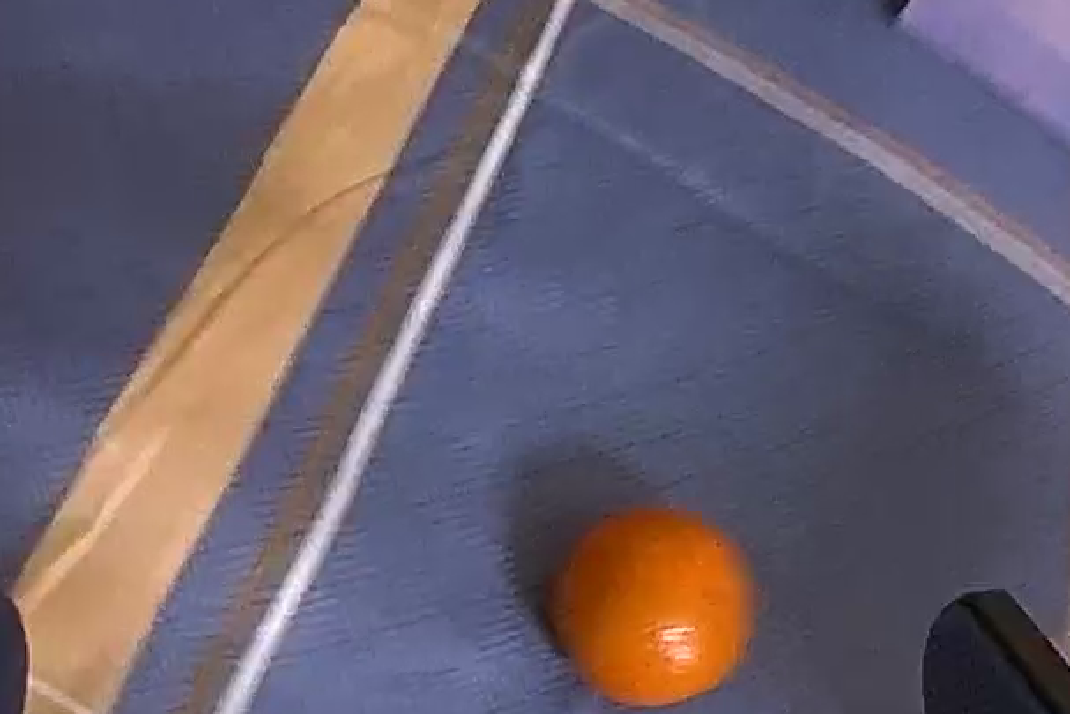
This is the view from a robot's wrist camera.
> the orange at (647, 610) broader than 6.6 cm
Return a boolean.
false
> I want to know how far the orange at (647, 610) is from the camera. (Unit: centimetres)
about 18.5 cm
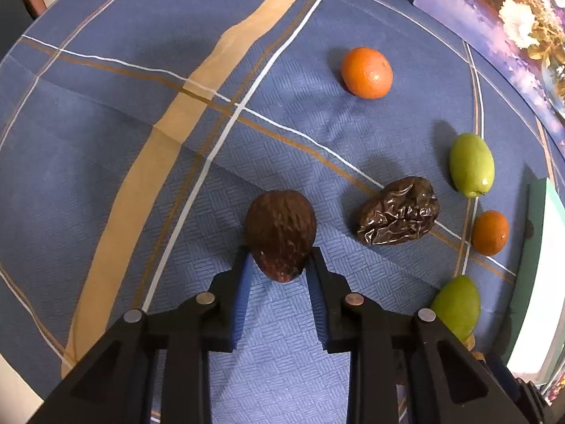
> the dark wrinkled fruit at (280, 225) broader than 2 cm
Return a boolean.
true
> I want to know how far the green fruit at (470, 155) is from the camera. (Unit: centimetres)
about 12.9 cm
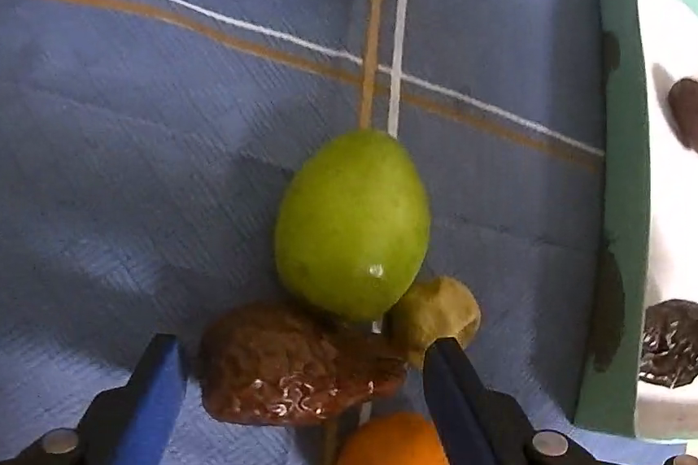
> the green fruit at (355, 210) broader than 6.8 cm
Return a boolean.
false
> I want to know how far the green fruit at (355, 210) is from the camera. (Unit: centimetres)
about 11.6 cm
